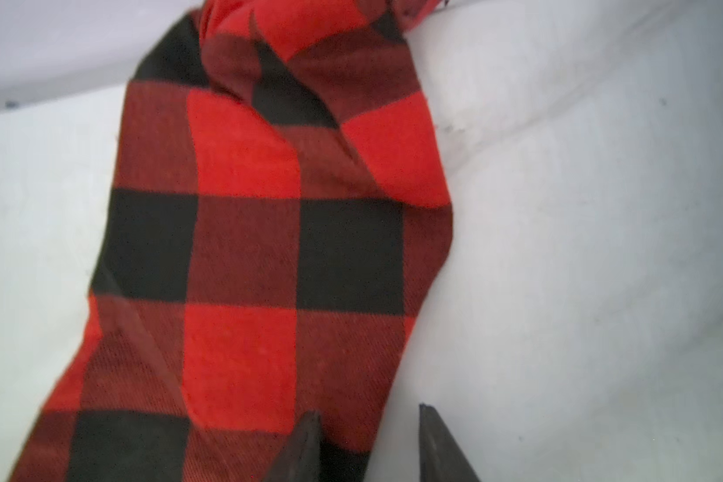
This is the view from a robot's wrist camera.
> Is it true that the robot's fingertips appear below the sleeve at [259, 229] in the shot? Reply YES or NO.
YES.
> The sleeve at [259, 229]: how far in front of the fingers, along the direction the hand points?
3.9 cm more.
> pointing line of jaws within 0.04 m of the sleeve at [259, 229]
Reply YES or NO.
NO
